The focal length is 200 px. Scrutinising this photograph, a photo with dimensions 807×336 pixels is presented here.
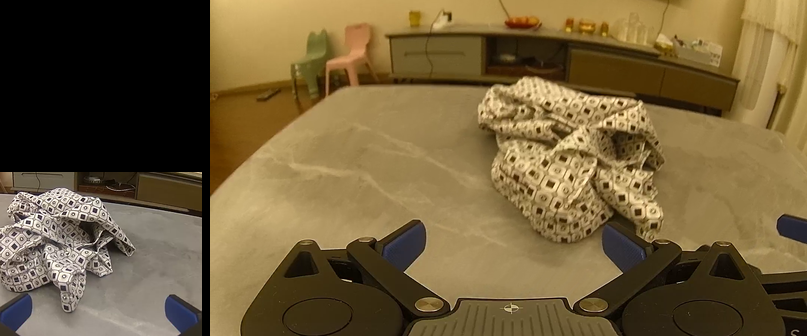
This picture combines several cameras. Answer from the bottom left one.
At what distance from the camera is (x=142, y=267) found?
32.5cm

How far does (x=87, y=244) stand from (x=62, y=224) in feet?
0.152

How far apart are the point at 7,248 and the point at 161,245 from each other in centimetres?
27.9

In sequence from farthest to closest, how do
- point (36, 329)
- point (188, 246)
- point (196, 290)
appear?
1. point (188, 246)
2. point (196, 290)
3. point (36, 329)

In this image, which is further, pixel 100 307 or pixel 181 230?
pixel 181 230

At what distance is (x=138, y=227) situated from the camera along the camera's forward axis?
17.72 inches

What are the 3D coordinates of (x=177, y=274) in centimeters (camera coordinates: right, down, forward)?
(12.2, 3.3, 31.5)

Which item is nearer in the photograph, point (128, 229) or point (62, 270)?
point (62, 270)

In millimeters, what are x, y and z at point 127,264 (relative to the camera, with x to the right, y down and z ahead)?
(41, 17, 326)

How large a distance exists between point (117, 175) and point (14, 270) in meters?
1.731

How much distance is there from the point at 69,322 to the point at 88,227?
15.6 centimetres

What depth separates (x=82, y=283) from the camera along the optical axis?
246 mm

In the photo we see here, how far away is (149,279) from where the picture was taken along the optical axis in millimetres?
300

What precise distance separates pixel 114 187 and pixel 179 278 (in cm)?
156.6

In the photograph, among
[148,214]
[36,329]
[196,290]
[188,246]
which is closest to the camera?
[36,329]

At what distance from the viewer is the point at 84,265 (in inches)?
10.25

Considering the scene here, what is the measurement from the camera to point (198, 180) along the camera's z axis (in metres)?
1.496

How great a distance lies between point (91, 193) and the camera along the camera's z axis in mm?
1713

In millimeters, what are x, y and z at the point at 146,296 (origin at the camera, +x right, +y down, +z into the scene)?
(61, 57, 269)

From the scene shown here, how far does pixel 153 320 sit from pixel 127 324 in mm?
33

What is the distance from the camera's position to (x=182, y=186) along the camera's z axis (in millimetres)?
1508

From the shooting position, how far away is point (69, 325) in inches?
8.65

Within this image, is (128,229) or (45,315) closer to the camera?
(45,315)
